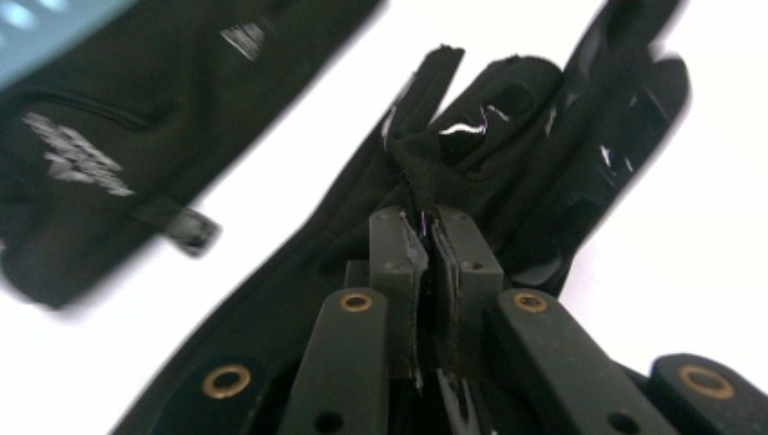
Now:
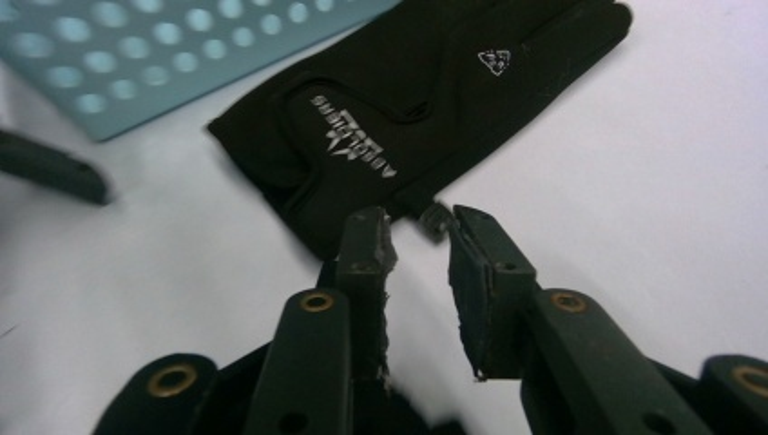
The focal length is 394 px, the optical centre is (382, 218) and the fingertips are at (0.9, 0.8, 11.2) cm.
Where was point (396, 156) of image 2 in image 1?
[133, 169]
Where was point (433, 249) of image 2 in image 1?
[194, 261]
